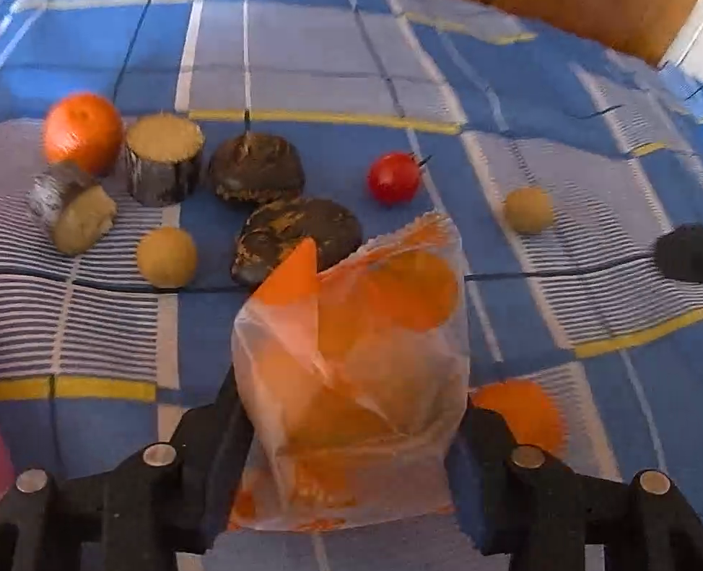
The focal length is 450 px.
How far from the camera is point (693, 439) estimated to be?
17.7 centimetres

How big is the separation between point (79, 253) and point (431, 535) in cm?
16.9

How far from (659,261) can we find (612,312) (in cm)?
7.4

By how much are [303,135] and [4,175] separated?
0.16m

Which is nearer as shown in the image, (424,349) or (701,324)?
(424,349)

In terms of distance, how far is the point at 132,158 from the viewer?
0.16 meters

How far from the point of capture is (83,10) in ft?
0.82

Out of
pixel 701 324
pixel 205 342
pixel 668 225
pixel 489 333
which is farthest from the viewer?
pixel 668 225

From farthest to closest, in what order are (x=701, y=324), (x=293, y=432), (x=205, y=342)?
(x=701, y=324), (x=205, y=342), (x=293, y=432)

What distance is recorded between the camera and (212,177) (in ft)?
0.58

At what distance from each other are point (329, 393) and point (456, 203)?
0.17 metres

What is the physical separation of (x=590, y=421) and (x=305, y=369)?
0.15 m

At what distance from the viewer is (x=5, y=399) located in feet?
0.38

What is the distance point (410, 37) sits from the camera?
31.7cm

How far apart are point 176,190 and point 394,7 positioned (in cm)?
29.0

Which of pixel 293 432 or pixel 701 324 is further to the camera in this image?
pixel 701 324

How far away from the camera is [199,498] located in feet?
0.23

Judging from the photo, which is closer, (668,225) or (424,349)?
(424,349)

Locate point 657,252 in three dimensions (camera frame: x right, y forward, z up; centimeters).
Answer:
(12.3, 14.7, 1.1)

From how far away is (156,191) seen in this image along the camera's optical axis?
0.573 ft

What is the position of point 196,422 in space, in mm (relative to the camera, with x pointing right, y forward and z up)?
(-33, 87, -30)

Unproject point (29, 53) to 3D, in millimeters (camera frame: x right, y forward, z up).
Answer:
(-213, 205, 149)

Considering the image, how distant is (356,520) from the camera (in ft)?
0.31
